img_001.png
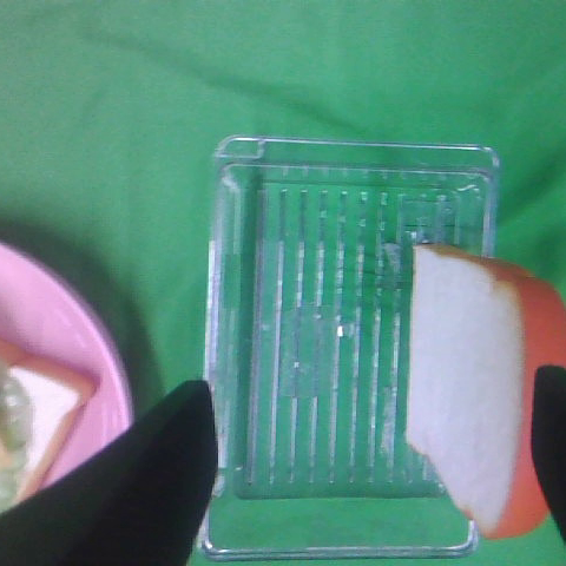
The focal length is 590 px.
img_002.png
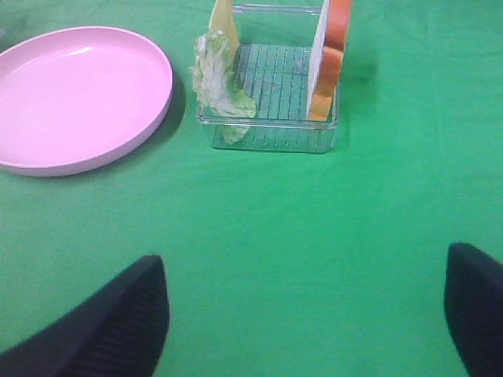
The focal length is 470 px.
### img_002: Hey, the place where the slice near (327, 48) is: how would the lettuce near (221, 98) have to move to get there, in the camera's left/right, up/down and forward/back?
right 10.5 cm, then up 3.5 cm, then back 6.3 cm

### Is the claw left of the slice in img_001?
yes

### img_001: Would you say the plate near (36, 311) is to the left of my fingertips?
yes

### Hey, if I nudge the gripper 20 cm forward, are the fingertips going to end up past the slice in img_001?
yes

